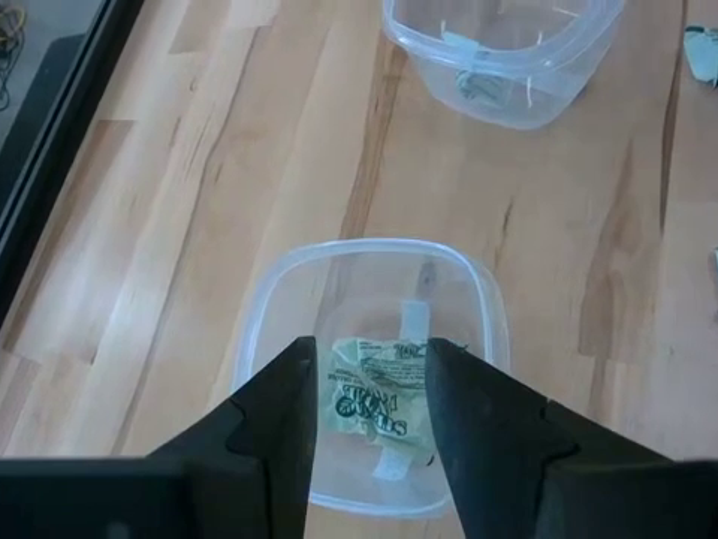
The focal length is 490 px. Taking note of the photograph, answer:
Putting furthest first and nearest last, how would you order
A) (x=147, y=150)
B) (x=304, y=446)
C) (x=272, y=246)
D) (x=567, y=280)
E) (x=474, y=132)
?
(x=147, y=150) > (x=272, y=246) > (x=474, y=132) > (x=567, y=280) > (x=304, y=446)

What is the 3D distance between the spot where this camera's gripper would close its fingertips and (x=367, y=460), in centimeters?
9.4

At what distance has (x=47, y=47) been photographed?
85.59 inches

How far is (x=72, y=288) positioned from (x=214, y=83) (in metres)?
0.158

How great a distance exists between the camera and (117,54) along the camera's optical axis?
0.357 meters

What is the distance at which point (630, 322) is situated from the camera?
17.8 cm

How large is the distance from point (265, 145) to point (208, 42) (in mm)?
110

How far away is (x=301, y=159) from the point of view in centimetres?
25.9

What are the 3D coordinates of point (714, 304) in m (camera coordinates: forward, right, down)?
(0.171, 0.121, 0.012)

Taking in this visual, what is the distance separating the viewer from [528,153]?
8.43 inches

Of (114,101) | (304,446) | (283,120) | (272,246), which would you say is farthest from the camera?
(114,101)

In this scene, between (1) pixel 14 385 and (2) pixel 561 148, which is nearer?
(2) pixel 561 148

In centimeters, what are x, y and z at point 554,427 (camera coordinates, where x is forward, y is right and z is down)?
(6.8, 2.7, 2.2)

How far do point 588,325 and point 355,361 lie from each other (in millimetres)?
88

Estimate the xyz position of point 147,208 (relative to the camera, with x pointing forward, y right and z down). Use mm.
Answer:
(291, -131, -37)

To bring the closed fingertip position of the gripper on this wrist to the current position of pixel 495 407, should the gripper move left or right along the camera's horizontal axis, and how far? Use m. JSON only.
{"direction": "right", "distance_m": 0.017}

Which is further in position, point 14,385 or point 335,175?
point 14,385

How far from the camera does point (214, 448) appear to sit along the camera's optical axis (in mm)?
59

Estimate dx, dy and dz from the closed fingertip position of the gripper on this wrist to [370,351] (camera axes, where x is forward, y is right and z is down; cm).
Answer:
(8.0, 0.1, 1.2)

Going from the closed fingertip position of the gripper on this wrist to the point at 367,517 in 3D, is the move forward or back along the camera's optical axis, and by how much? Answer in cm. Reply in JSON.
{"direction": "forward", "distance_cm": 7.7}

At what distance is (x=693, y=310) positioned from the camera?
17.3 cm

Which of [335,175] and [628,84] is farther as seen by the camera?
[335,175]

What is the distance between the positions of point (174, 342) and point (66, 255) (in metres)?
0.119

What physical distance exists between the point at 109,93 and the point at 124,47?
43 mm

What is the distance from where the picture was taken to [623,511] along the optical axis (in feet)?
0.154

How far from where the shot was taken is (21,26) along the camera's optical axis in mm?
2343
